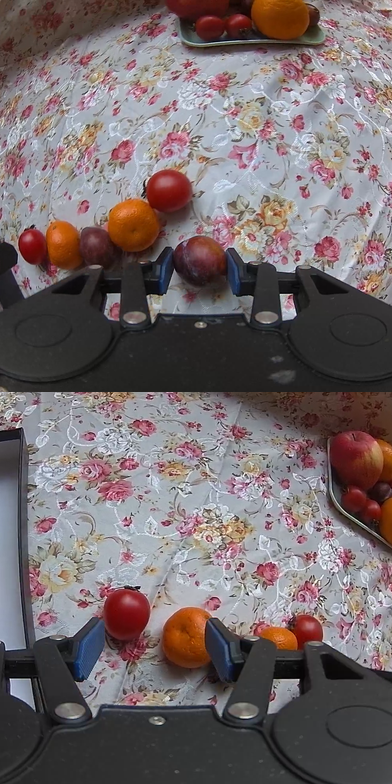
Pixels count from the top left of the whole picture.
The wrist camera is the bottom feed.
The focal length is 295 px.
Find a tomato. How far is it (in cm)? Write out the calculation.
Location: (126, 614)
Opposite edges: (119, 640), (133, 587)
Span in pixels = sqrt((133 - 119)^2 + (640 - 587)^2) = 55 px
Physical span ≈ 3.8 cm
Distance = focal length * physical span / span in pixels = 295 * 3.8 / 55 = 20.4 cm
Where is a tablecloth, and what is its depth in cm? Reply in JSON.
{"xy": [195, 476], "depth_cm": 27.3}
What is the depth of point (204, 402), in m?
0.317
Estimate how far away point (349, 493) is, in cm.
29.1
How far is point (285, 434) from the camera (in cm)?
33.3
